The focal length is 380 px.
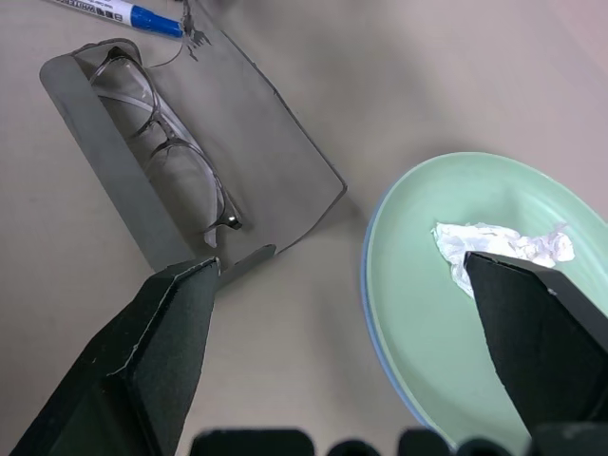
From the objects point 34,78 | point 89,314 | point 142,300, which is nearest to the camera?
point 142,300

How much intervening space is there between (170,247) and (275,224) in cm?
6.1

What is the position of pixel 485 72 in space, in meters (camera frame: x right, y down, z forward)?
(0.155, -0.128, 0.306)

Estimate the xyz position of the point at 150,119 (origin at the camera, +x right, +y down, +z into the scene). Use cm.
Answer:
(-8.4, -6.1, 21.1)

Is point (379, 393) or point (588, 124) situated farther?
point (588, 124)

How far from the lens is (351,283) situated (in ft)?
0.687

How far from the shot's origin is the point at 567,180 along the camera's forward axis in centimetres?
28.3

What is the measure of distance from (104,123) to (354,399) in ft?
0.610

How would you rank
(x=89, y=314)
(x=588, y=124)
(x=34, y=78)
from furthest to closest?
(x=588, y=124), (x=34, y=78), (x=89, y=314)

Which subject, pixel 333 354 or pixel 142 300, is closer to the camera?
pixel 142 300

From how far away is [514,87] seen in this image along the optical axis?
1.007ft

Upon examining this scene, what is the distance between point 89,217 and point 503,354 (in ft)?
0.620

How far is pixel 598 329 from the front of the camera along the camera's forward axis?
0.063 m

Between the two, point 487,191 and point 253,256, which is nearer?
point 253,256

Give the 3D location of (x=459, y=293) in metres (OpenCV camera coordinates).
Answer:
(0.094, 0.039, 0.219)

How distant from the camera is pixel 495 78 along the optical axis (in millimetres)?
306

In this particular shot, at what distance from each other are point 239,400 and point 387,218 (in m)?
0.122

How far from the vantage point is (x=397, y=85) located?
0.907 ft

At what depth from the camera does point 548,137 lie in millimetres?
295

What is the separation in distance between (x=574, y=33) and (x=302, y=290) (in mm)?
379

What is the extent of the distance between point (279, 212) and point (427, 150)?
4.69 inches

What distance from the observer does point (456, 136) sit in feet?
0.893

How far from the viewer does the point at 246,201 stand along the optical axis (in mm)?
212
